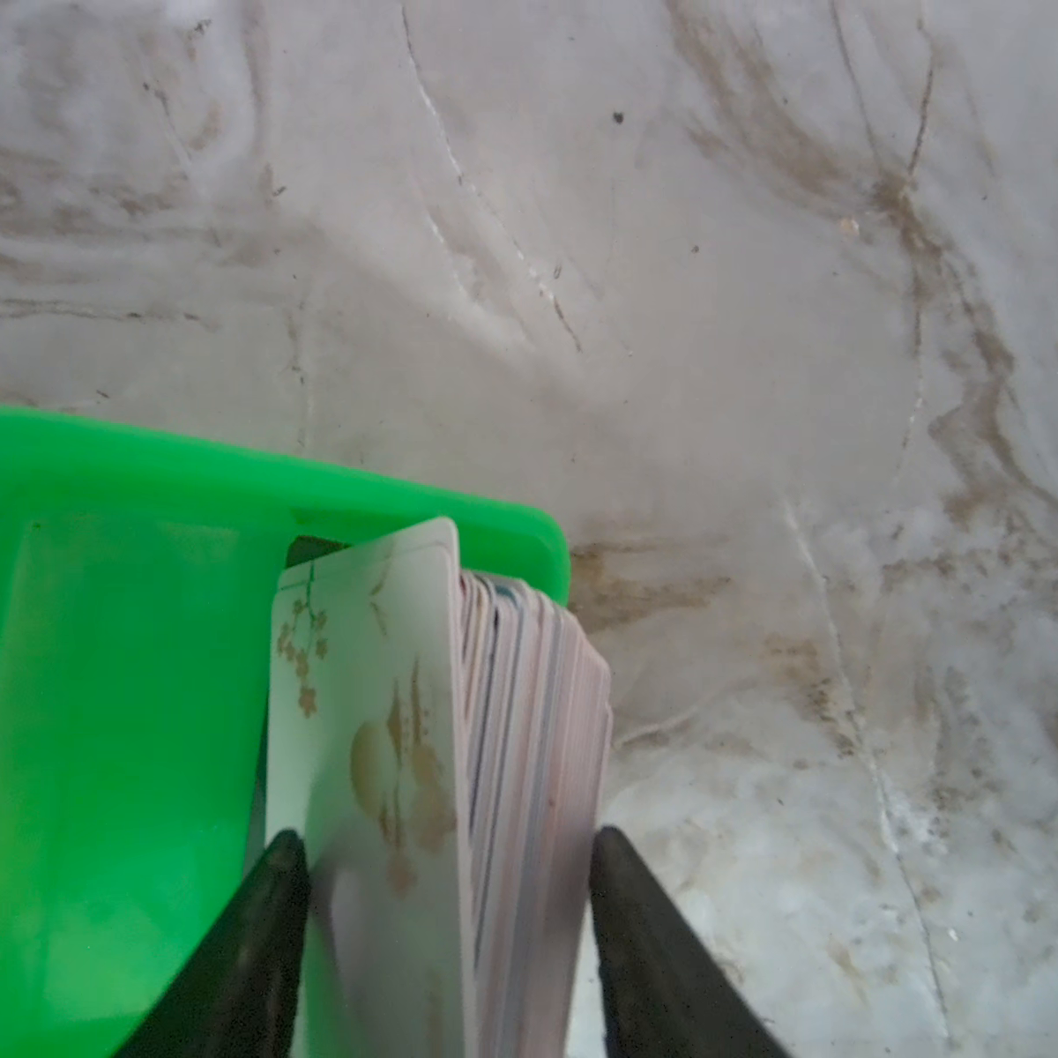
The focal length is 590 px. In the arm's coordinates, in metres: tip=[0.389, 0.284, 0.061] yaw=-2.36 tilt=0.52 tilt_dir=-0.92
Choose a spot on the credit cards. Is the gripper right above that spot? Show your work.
Credit cards: at (523, 697)
Going straight down, the gripper lands at: (444, 862)
Offset right in the image ≈ 0.009 m
Offset up in the image ≈ 0.028 m
Image right, in the arm's axes = (cos(yaw), sin(yaw)) = (cos(-2.36), sin(-2.36)) = (-0.710, -0.704)
Image up, in the arm's axes = (-sin(yaw), cos(yaw)) = (0.704, -0.710)
Move = offset right * image right + offset up * image up = 0.009 * (-0.710, -0.704) + 0.028 * (0.704, -0.710) = (0.013, -0.026) m
Goal = tip + move = (0.389, 0.284) + (0.013, -0.026) = (0.402, 0.258) m
Distance to move = sqrt(0.013^2 + (-0.026)^2) = 0.029 m
Lined up (within 0.02 m)? 0.029 >= 0.02, so no
